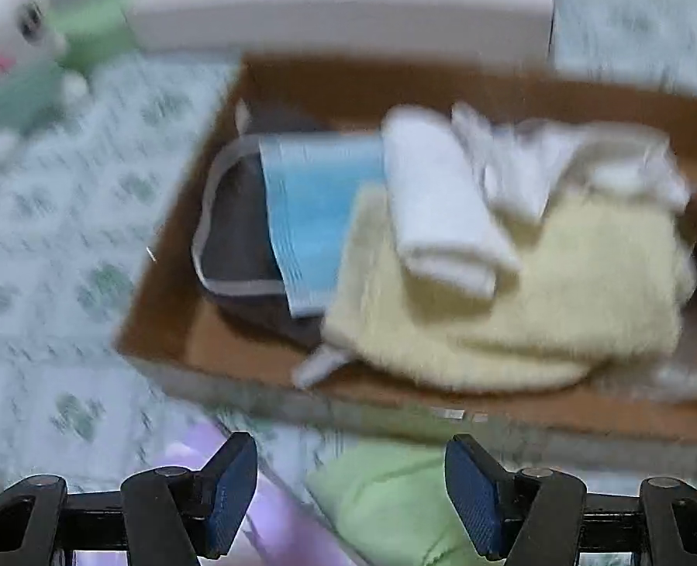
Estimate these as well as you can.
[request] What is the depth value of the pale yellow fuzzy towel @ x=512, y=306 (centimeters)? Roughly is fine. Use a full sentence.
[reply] From the viewpoint of this photo, the pale yellow fuzzy towel @ x=512, y=306 is 27 centimeters away.
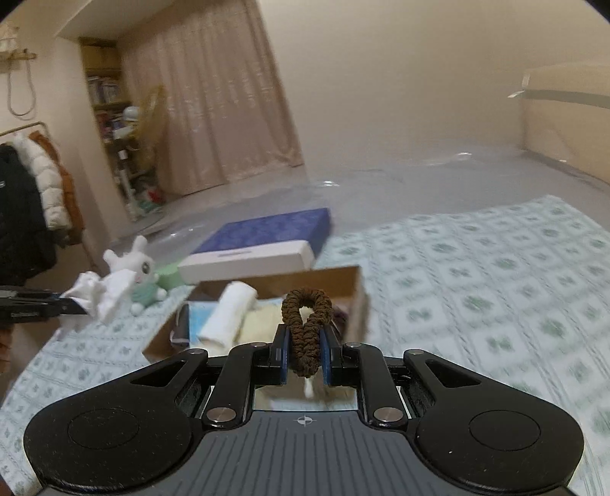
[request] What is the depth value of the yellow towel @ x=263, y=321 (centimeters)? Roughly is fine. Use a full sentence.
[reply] From the viewpoint of this photo, the yellow towel @ x=263, y=321 is 41 centimeters away.
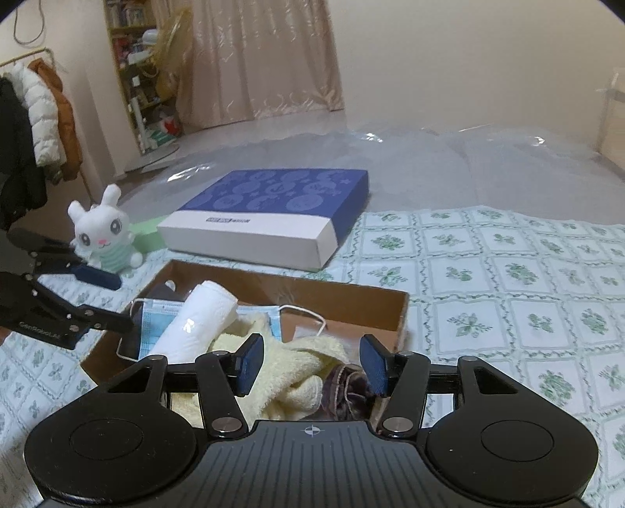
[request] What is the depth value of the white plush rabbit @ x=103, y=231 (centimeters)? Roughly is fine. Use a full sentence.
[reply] From the viewpoint of this photo, the white plush rabbit @ x=103, y=231 is 46 centimeters away.
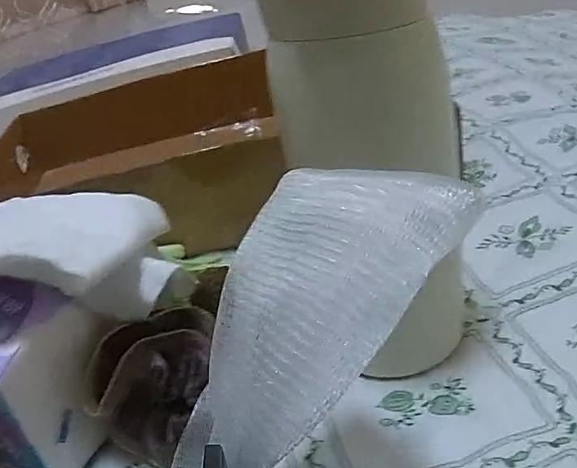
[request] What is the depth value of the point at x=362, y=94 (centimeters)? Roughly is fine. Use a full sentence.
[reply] From the viewpoint of this photo, the point at x=362, y=94 is 20 centimeters away.
